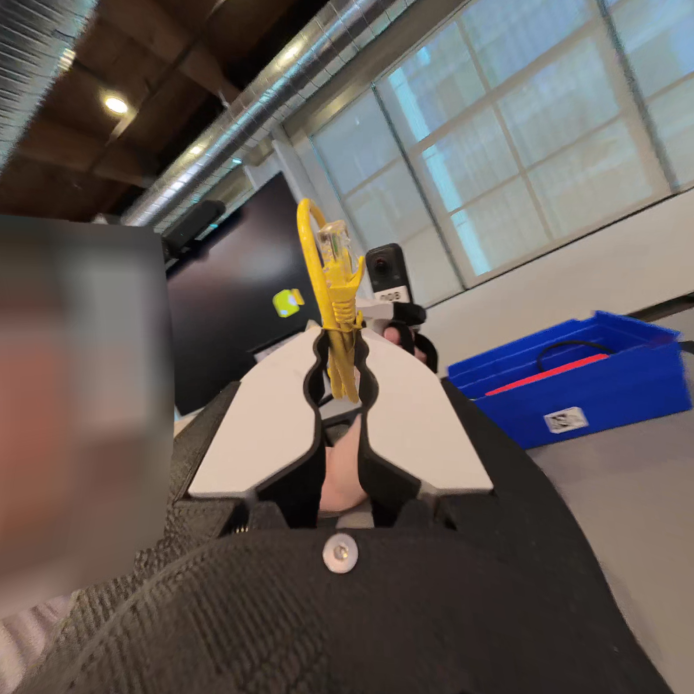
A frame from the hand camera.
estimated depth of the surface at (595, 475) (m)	0.35
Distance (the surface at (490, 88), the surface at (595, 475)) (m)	3.14
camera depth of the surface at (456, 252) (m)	2.76
